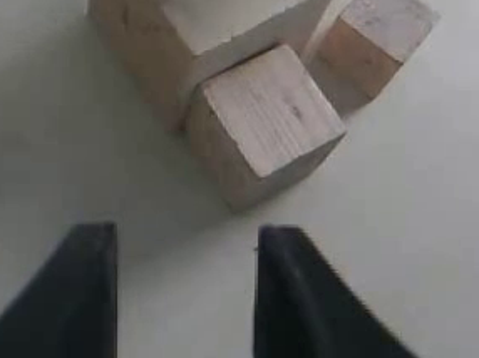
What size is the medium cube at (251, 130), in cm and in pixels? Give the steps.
Real span ≈ 6.5 cm
Endpoints: (204, 161), (319, 87)
Apparent span = √((319 - 204)² + (161 - 87)²) = 137 px
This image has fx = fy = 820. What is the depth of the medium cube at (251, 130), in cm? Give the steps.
Depth = focal length · real span / apparent span = 820 · 6.5 / 137 = 38.9 cm
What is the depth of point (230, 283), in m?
0.38
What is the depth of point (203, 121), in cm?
37.5
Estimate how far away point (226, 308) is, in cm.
37.0
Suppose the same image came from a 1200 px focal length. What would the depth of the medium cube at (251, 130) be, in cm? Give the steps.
Depth = focal length · real span / apparent span = 1200 · 6.5 / 137 = 56.9 cm
